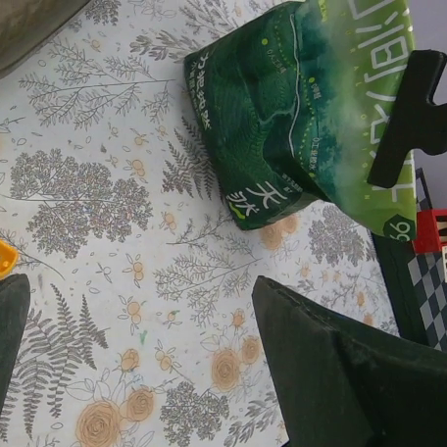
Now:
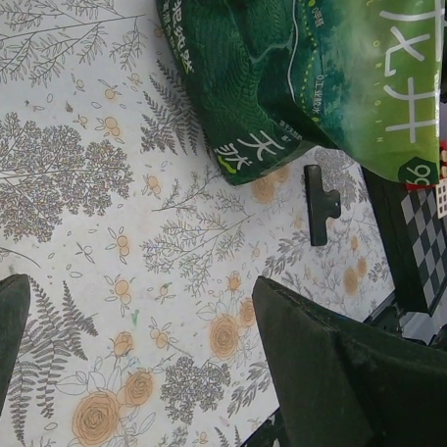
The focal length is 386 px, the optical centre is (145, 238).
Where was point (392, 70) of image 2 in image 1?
[376, 138]
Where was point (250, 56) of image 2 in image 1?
[259, 119]
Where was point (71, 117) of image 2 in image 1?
[104, 156]
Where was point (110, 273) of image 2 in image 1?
[124, 293]
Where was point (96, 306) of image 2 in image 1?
[109, 321]
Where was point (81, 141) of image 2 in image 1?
[111, 177]
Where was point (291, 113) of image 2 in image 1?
[292, 168]
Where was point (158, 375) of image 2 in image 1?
[159, 396]
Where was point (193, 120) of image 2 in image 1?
[210, 169]
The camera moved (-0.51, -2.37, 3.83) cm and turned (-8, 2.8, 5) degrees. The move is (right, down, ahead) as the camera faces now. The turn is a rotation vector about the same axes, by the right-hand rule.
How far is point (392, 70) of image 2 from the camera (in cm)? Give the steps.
In image 1: (376, 138)
Lens distortion: too large to triangulate
Estimated depth ≈ 25.5 cm
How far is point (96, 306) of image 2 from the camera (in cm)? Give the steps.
In image 1: (109, 321)
Lens distortion: small
Without the rotation = (109, 321) rotated by (8, -2.8, -5) degrees = (96, 270)
Parallax in y = 270 - 306 = -36 px
Pixels from centre = 270 - 238 = 32 px
Depth = (focal length · move down - pixels from centre · move ahead) / parallax = (386 · (-2.37) - 32 · 3.83) / (-36) = (-914.82 - 122.56) / (-36) = -1037.38 / (-36) = 28.8 cm
